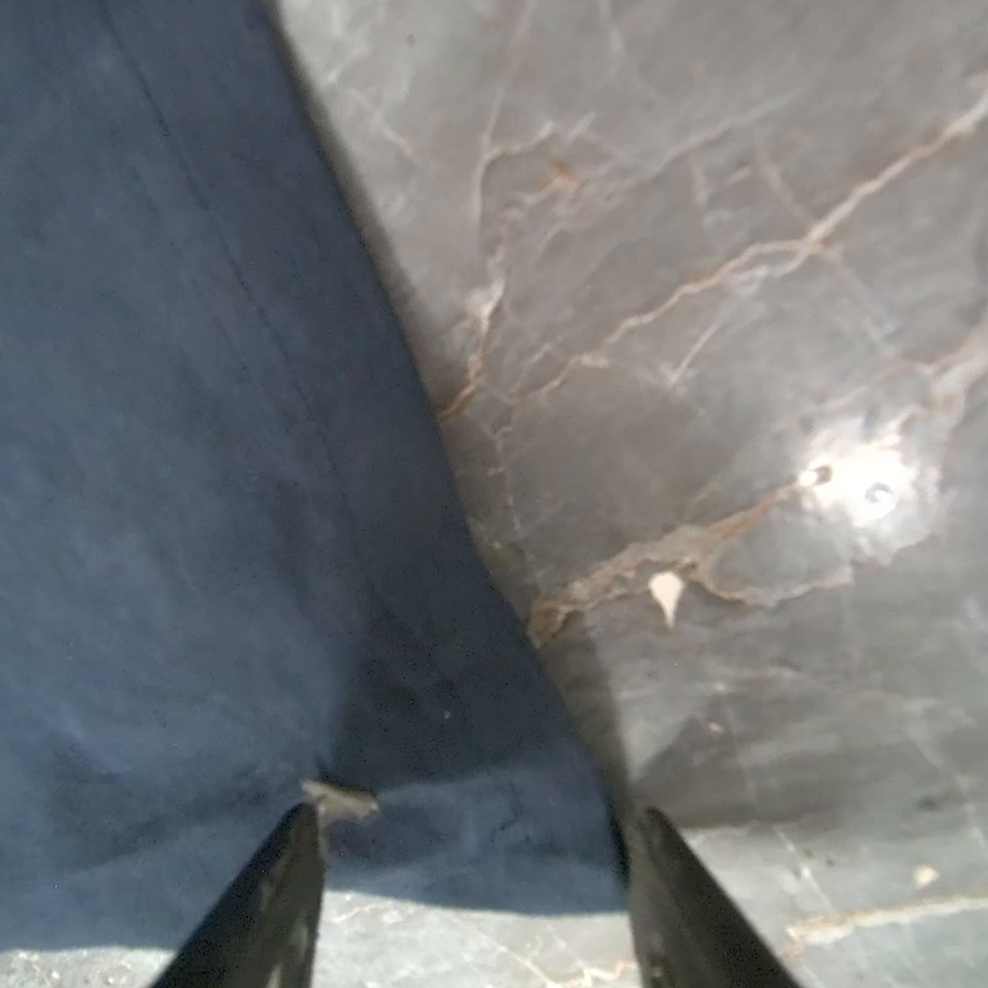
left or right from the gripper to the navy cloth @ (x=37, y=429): Left.
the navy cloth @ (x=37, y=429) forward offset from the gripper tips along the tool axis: 22 millimeters.
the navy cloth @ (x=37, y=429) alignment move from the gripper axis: Left by 66 millimeters / up by 56 millimeters.
